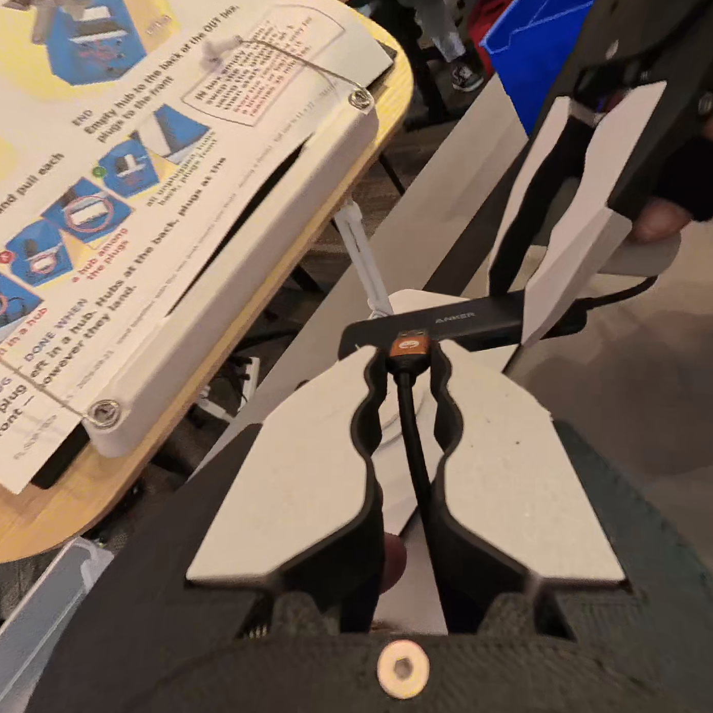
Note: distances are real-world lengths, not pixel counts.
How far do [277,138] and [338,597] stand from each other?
8.06 inches

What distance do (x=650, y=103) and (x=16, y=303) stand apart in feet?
0.859

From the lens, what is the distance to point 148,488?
197.1cm

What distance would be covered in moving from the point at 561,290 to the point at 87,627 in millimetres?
170

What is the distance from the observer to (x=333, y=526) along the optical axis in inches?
2.72

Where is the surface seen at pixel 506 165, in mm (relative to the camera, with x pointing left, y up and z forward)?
(-164, 200, 434)

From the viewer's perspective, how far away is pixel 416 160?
7.711 feet

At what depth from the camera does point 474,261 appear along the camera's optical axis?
14.78 inches

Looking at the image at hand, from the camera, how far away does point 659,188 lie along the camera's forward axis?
14.1 cm

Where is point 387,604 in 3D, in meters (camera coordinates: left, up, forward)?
(-0.021, -0.151, 0.239)

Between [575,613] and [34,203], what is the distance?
10.35 inches

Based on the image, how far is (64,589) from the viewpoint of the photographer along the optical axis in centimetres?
29.6

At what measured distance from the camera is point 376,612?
0.792 feet

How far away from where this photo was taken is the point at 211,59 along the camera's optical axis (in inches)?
9.73

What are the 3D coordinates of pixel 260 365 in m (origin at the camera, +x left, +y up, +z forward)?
(0.415, -0.054, 1.992)

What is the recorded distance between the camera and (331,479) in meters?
0.079
